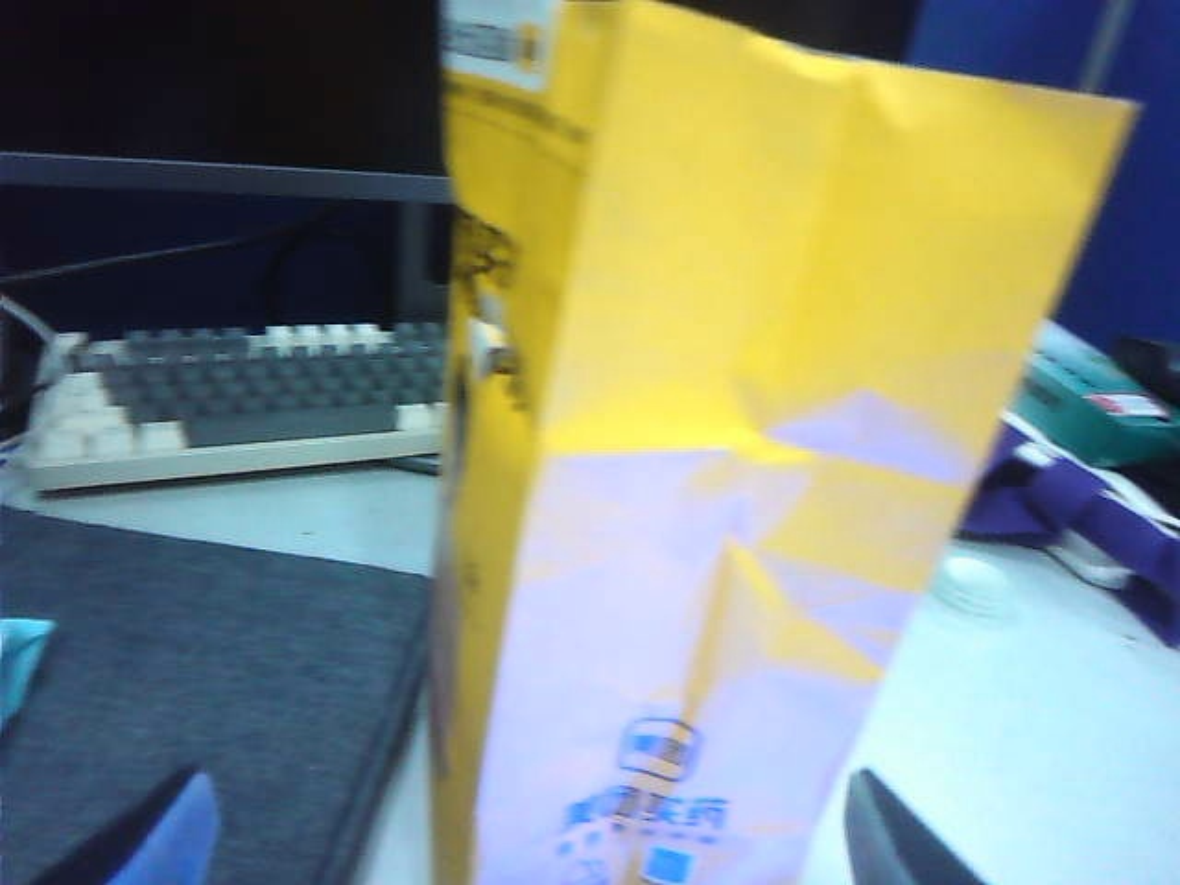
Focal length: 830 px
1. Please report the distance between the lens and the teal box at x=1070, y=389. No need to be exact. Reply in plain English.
Roughly 55 cm from the viewpoint.
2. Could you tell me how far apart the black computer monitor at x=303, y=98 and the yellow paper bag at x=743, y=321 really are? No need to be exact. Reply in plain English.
About 40 cm.
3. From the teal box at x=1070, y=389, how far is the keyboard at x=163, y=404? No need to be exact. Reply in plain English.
Straight line: 58 cm.
